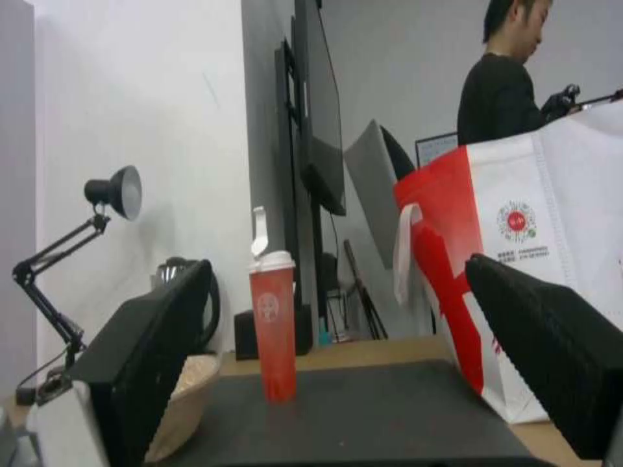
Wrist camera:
the spot at pixel <274, 41> camera distance: 1.4m
the spot at pixel <381, 247> or the spot at pixel <216, 82> farther away: The spot at pixel <381, 247>
depth at the spot at pixel <100, 283>: 1.1m
the spot at pixel <260, 433> z-depth: 0.4m
Euclidean distance the spot at pixel <58, 34> to the spot at pixel <381, 247>: 1.9m
the spot at pixel <58, 34> z distance from camera: 1.2m
the spot at pixel <318, 271> distance from lens: 1.6m
range the spot at pixel <260, 433> to the spot at pixel <274, 41>: 1.2m
